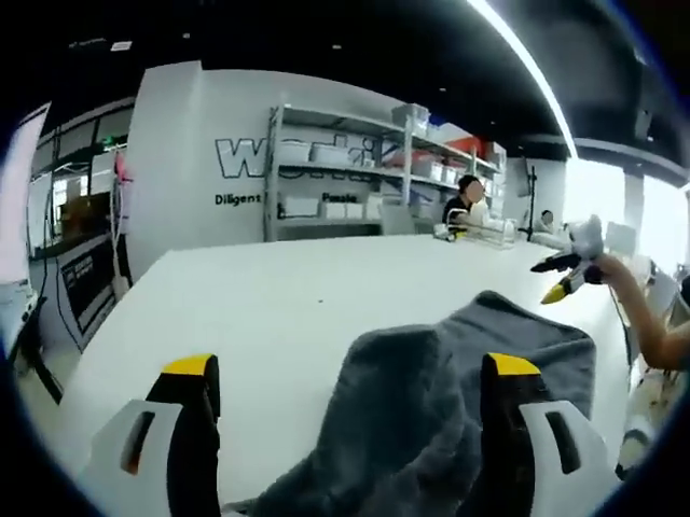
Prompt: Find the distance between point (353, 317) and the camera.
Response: I'd estimate 0.391 meters.

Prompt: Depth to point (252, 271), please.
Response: 0.586 meters or so.

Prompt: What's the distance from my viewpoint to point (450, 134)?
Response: That's 3.815 meters.

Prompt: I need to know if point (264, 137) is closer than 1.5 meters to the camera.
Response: no

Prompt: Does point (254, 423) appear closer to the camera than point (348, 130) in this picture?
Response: yes

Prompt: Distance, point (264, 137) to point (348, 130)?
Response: Looks like 1.091 meters.

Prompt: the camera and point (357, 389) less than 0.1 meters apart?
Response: no

